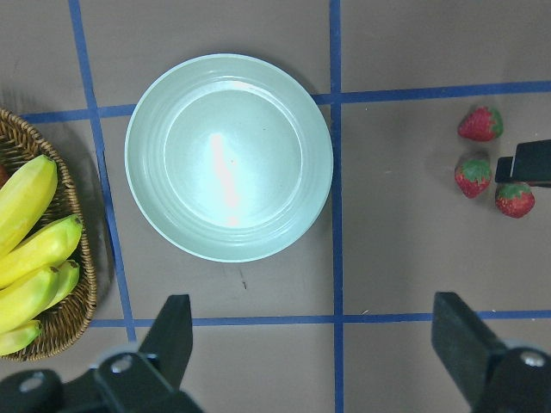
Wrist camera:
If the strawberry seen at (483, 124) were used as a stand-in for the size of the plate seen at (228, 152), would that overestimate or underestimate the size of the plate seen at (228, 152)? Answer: Underestimate
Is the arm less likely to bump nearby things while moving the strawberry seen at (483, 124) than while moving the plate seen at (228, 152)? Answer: Yes
